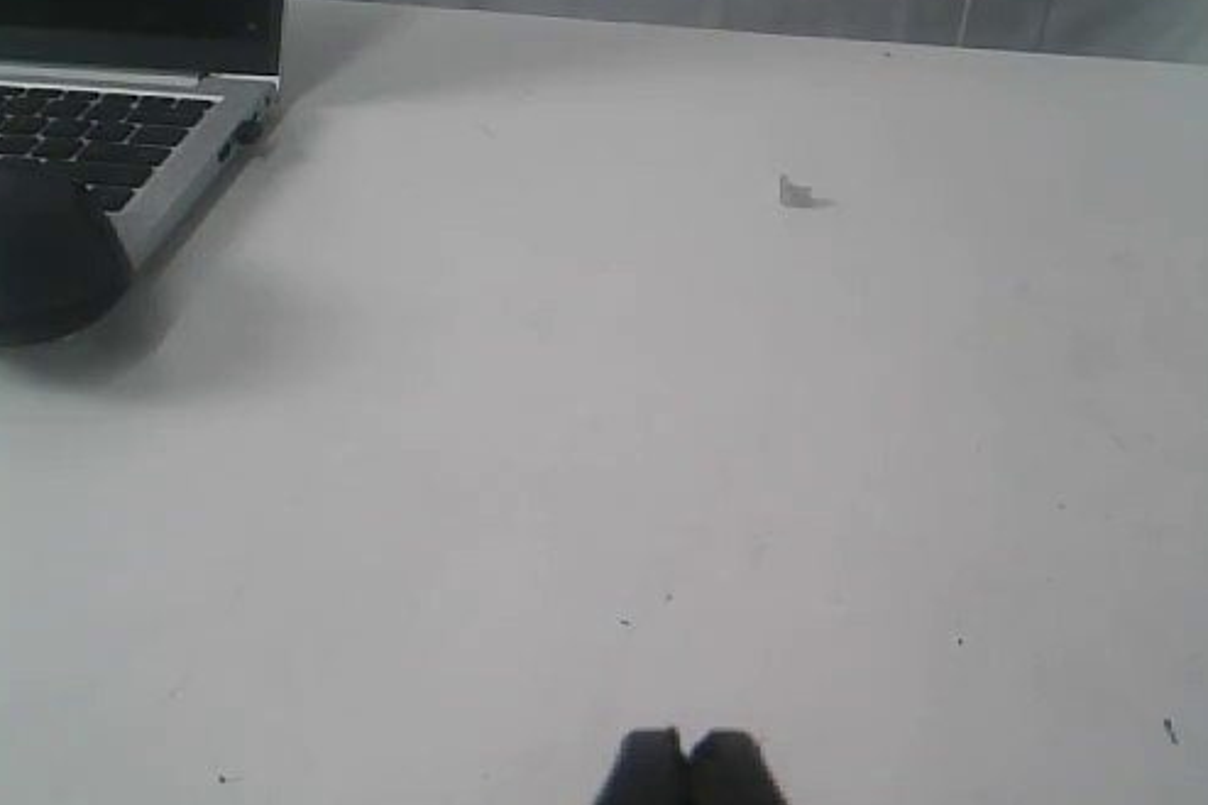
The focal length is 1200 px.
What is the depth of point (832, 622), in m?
0.319
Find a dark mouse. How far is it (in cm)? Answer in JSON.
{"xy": [20, 263], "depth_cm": 36.7}
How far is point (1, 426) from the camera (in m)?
0.368
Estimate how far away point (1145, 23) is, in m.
0.678
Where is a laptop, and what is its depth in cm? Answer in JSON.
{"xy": [118, 74], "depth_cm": 52.3}
